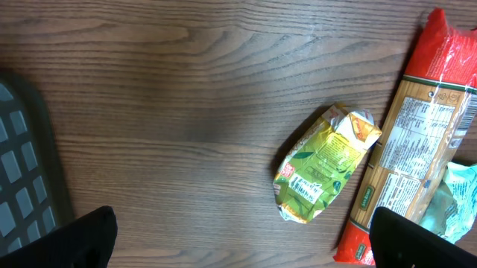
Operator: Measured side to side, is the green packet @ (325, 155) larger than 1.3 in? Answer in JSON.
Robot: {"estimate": true}
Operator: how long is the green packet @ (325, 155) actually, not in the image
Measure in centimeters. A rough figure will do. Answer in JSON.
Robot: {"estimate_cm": 14}
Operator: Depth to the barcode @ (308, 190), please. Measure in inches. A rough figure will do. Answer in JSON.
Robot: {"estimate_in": 10}
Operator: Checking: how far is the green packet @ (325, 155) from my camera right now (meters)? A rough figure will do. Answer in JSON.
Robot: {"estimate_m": 0.24}
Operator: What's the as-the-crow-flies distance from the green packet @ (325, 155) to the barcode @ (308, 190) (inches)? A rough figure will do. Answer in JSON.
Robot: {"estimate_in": 2}
